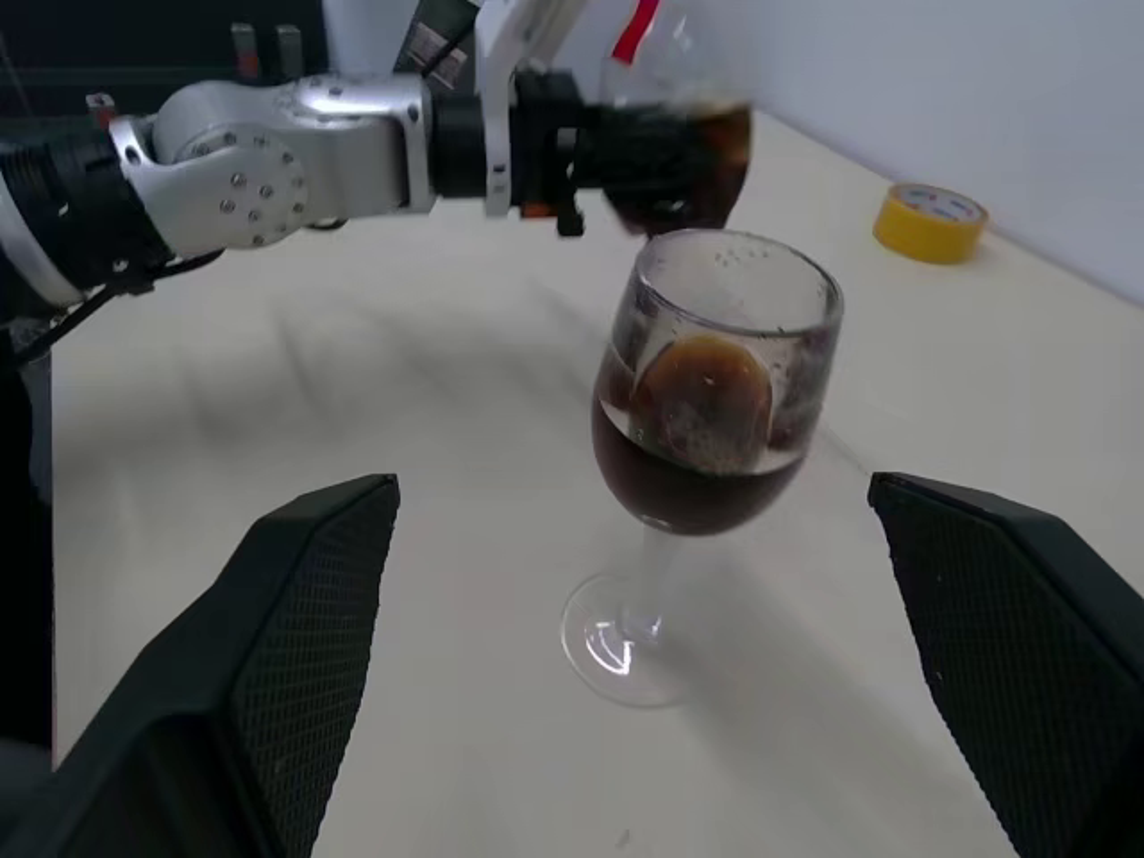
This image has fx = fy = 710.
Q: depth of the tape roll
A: About 62.8 cm.
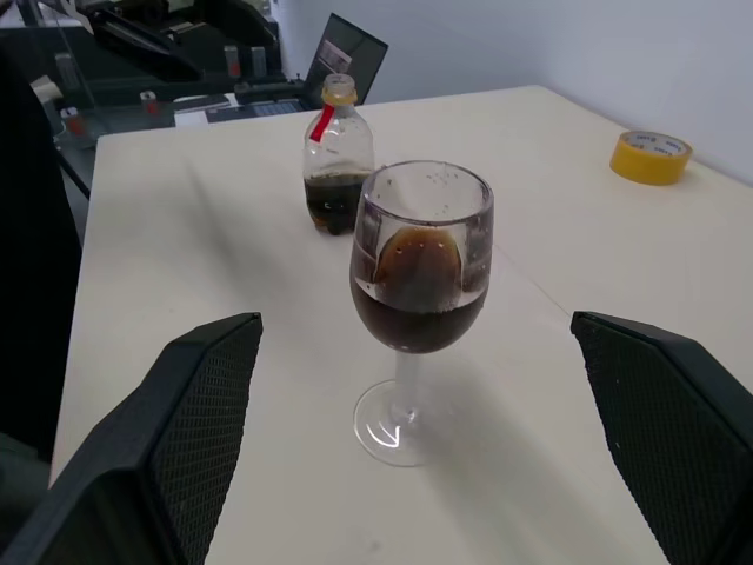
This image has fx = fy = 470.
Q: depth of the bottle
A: About 42.3 cm.
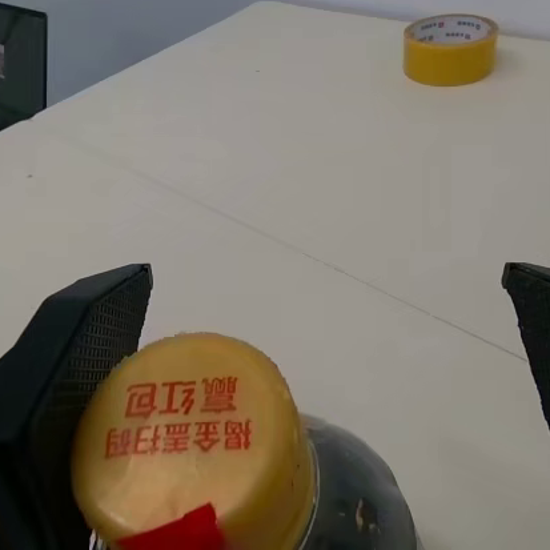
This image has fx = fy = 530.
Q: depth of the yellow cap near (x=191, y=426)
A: About 6.8 cm.
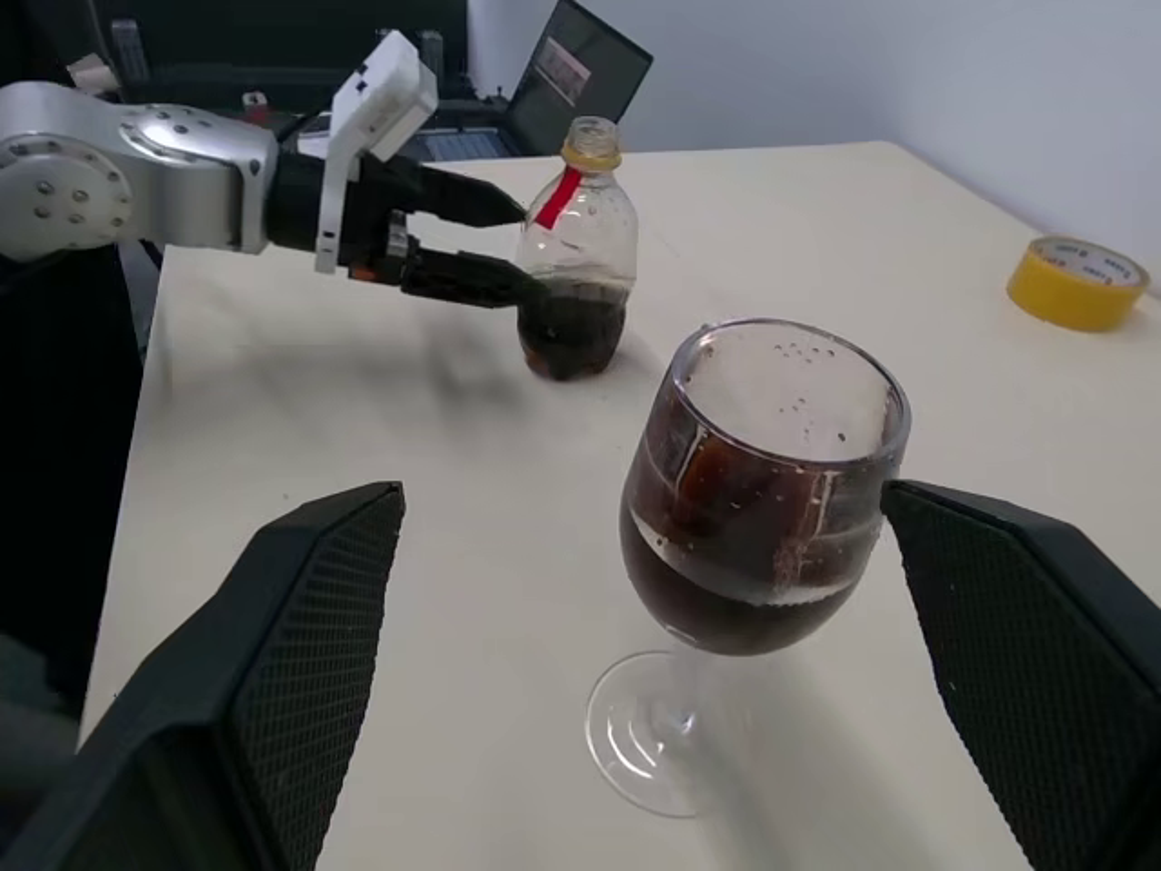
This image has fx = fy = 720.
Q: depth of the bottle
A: About 38.6 cm.
